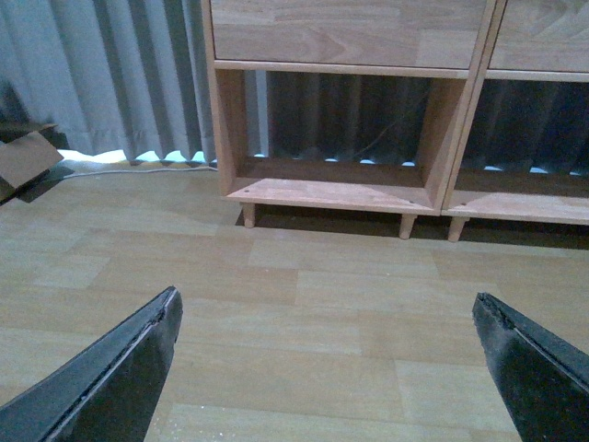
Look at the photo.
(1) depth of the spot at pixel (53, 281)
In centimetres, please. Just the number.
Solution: 89.8
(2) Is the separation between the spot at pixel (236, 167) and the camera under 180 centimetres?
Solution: Yes
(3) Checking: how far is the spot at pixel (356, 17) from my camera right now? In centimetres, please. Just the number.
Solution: 75.1
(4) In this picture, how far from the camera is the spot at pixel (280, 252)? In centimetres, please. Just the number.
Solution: 100.2
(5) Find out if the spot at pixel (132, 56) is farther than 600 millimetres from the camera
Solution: Yes
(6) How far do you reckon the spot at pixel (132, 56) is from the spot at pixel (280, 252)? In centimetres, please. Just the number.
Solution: 82.0
